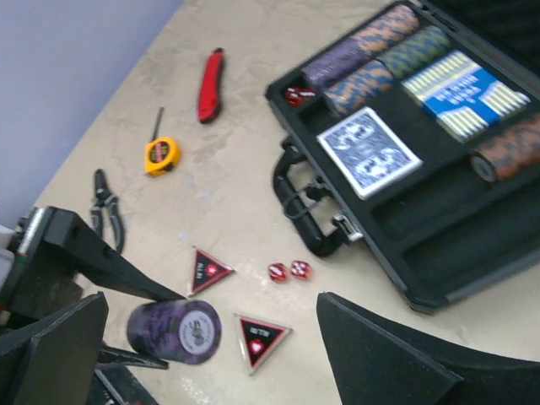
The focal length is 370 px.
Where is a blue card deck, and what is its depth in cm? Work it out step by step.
Location: (367, 152)
Edges: (341, 171), (394, 133)
Size in the image = sqrt((394 - 341)**2 + (171 - 133)**2) = 65 px
Physical size ~ 6.8 cm
Distance = focal length * physical size / size in the image = 370 * 6.8 / 65 = 38.7 cm
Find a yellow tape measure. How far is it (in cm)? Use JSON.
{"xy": [161, 153], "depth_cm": 58.0}
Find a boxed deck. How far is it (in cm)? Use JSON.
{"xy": [466, 93], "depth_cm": 36.6}
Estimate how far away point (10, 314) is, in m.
0.194
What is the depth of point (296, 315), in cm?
41.3
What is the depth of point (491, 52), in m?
0.377
